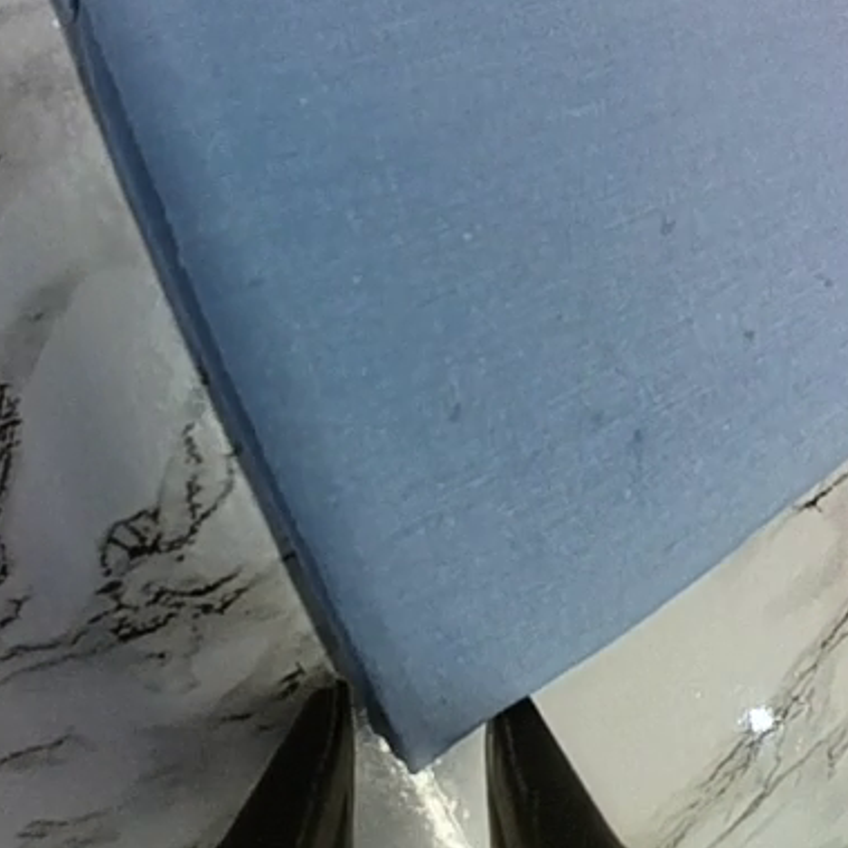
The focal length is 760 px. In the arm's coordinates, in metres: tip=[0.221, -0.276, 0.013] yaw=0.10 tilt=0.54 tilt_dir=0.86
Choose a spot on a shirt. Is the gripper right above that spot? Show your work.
Shirt: pixel (578, 224)
Spot straight below the gripper: (400, 698)
Offset right in the image ≈ 0.029 m
Offset up in the image ≈ 0.066 m
Image right, in the arm's axes = (cos(yaw), sin(yaw)) = (cos(0.10), sin(0.10)) = (0.995, 0.100)
Image up, in the arm's axes = (-sin(yaw), cos(yaw)) = (-0.100, 0.995)
Move = offset right × image right + offset up × image up = 0.029 × (0.995, 0.100) + 0.066 × (-0.100, 0.995) = (0.022, 0.069) m
Target = tip + move = (0.221, -0.276) + (0.022, 0.069) = (0.243, -0.207) m
Distance to move = √(0.022² + 0.069²) = 0.072 m
Lined up (within 0.02 m)? 0.072 ≥ 0.02, so no
